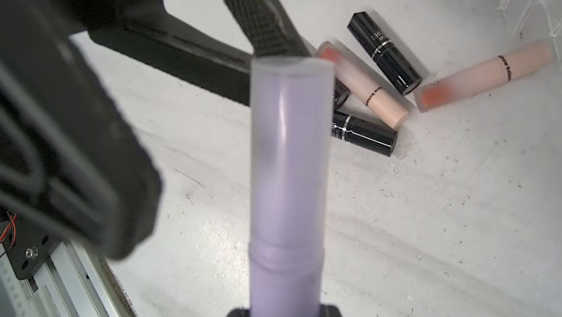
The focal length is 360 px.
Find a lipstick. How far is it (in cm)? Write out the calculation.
Position in the image: (368, 34)
Opposite edges: (352, 14), (413, 89)
Apparent span = sqrt((413 - 352)^2 + (89 - 14)^2) = 97 px
Real span: about 7.7 cm
Depth = focal length * real span / apparent span = 360 * 7.7 / 97 = 28.6 cm
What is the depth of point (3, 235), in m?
0.393
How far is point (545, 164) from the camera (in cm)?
24.8
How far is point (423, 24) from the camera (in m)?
0.298
